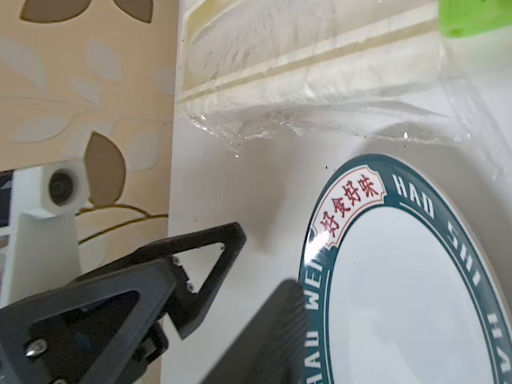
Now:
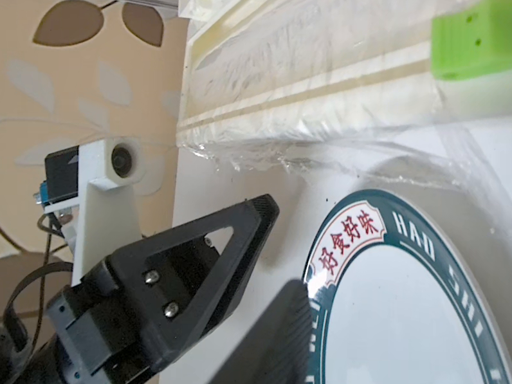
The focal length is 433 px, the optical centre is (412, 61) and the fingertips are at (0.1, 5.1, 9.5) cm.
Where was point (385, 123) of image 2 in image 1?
[391, 82]
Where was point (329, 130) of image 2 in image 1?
[335, 92]
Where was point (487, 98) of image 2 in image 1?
[491, 53]
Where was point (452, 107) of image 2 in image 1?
[458, 63]
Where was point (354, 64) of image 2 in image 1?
[359, 28]
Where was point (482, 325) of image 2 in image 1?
[480, 274]
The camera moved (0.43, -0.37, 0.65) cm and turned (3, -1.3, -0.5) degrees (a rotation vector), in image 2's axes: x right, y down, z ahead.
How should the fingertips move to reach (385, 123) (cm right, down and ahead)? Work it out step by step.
In image 1: (391, 82)
Lens distortion: small, but non-square pixels can throw off triangulation
Depth by eye ≈ 11.6 cm
Right of the camera = (x - centre x) * depth / focal length = (385 - 412) * 11.6 / 433 = -0.7 cm
Down from the camera = (y - centre y) * depth / focal length = (123 - 61) * 11.6 / 433 = 1.7 cm
Offset = (right, down, depth) - fingertips = (-0.7, 1.7, 11.6) - (0.1, 5.1, 9.5) = (-0.8, -3.4, 2.1) cm
Between the fingers? no
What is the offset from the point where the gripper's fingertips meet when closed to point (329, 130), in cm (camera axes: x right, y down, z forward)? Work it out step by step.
In image 1: (335, 92)
Lens distortion: small, but non-square pixels can throw off triangulation
Depth by eye ≈ 14.2 cm
Right of the camera ≈ -2.7 cm
Down from the camera ≈ 2.1 cm
Offset = (right, down, depth) - fingertips = (-2.7, 2.1, 14.2) - (0.1, 5.1, 9.5) = (-2.8, -3.0, 4.7) cm
Between the fingers? no
